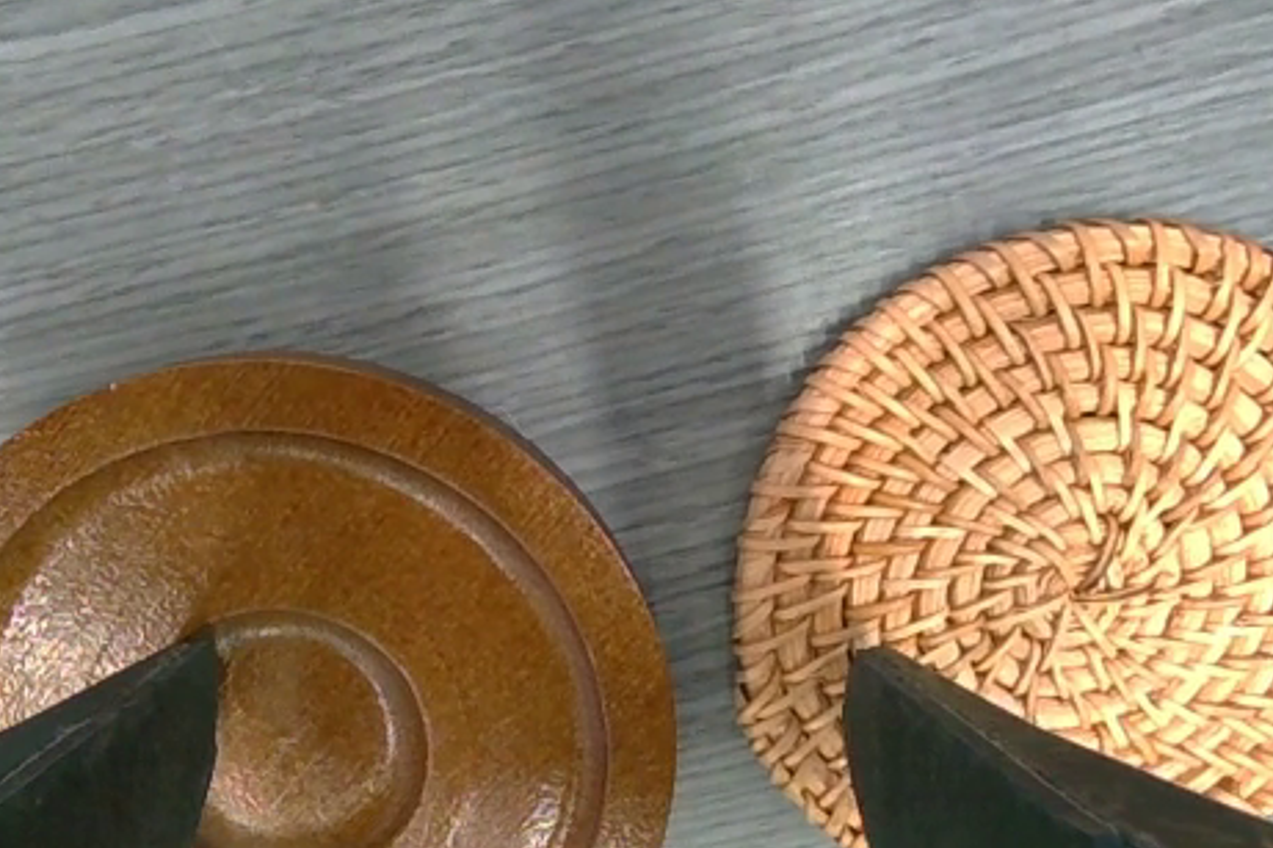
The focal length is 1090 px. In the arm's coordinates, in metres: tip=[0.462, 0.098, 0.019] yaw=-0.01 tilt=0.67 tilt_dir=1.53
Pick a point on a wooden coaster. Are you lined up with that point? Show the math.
Wooden coaster: at (448, 733)
Spot straight below the gripper: (524, 670)
Error right in the picture ≈ -0.011 m
Error up in the picture ≈ -0.008 m
Picture right, in the arm's axes = (cos(yaw), sin(yaw)) = (cos(-0.01), sin(-0.01)) = (1.000, -0.010)
Picture up, in the arm's axes = (-sin(yaw), cos(yaw)) = (0.010, 1.000)
Move = error right · picture right + error up · picture up = -0.011 · (1.000, -0.010) + (-0.008) · (0.010, 1.000) = (-0.011, -0.008) m
New position = tip + move = (0.462, 0.098) + (-0.011, -0.008) = (0.451, 0.090) m
Length of the move = √((-0.011)² + (-0.008)²) = 0.014 m
Lined up (within 0.02 m)? 0.014 < 0.02, so yes
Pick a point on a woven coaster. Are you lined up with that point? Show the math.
Woven coaster: at (1103, 473)
Spot straight below the gripper: (524, 670)
Error right in the picture ≈ 0.079 m
Error up in the picture ≈ 0.027 m
Picture right, in the arm's axes = (cos(yaw), sin(yaw)) = (cos(-0.01), sin(-0.01)) = (1.000, -0.010)
Picture up, in the arm's axes = (-sin(yaw), cos(yaw)) = (0.010, 1.000)
Move = error right · picture right + error up · picture up = 0.079 · (1.000, -0.010) + 0.027 · (0.010, 1.000) = (0.079, 0.026) m
New position = tip + move = (0.462, 0.098) + (0.079, 0.026) = (0.541, 0.124) m
Length of the move = √(0.079² + 0.026²) = 0.083 m
Lined up (within 0.02 m)? 0.083 ≥ 0.02, so no
